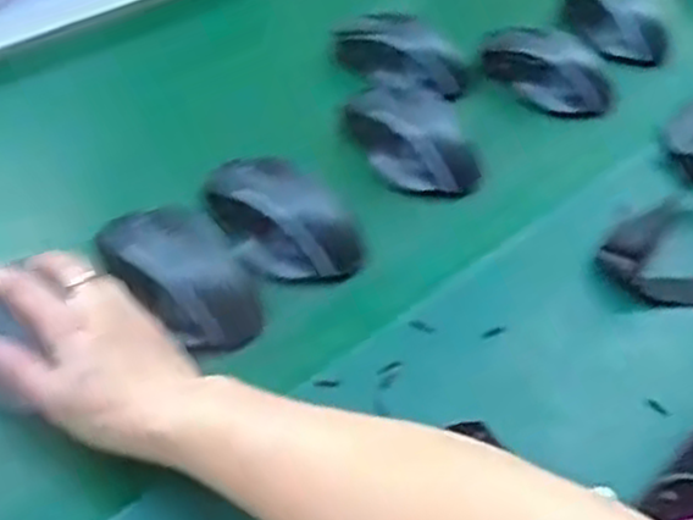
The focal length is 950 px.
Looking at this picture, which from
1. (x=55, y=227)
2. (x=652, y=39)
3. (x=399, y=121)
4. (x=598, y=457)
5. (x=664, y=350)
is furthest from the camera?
(x=55, y=227)

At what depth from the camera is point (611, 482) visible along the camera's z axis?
482 millimetres

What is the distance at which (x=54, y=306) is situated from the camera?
46.7 cm

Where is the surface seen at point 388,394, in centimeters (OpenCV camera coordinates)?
(2.3, 7.4, 51.6)

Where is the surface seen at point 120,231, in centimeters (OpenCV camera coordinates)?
(-13.6, -1.7, 57.1)

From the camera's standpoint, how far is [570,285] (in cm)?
59.4

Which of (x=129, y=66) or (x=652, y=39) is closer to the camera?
(x=652, y=39)

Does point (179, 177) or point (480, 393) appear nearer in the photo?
point (480, 393)

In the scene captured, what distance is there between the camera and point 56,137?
3.095ft

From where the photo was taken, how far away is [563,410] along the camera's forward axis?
1.725ft

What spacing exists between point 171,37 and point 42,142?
0.646 ft

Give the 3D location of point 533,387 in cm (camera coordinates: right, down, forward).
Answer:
(10.6, 7.2, 53.5)

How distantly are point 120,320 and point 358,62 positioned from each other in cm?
37.1

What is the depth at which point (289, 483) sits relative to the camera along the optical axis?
37.4 centimetres

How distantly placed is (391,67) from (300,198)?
0.205m

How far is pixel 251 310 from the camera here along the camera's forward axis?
0.551m

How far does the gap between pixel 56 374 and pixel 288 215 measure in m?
0.181

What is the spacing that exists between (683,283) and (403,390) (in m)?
0.204

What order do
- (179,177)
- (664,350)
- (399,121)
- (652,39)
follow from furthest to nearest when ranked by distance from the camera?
(179,177), (652,39), (399,121), (664,350)

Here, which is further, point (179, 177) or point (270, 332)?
point (179, 177)

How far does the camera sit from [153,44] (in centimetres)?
102.6

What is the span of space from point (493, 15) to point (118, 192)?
496 millimetres

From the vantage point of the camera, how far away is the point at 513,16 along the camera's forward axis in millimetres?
1152
